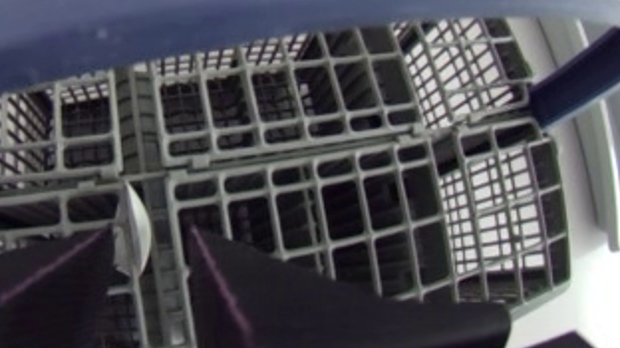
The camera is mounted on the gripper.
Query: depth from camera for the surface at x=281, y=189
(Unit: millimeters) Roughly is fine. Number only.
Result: 133
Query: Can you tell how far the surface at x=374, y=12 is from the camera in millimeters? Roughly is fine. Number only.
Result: 41
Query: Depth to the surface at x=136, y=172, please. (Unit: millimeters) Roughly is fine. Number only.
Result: 122
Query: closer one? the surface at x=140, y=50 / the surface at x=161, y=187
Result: surface at x=140, y=50
